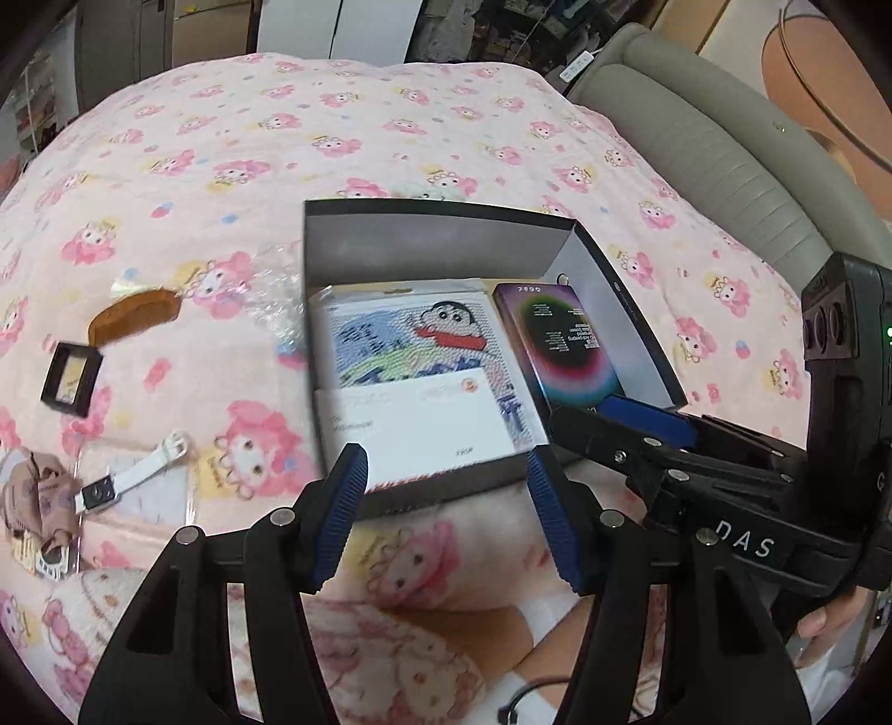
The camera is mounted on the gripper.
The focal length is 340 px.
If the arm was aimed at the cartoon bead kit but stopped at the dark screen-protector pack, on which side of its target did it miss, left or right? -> right
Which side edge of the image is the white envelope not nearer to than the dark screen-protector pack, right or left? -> right
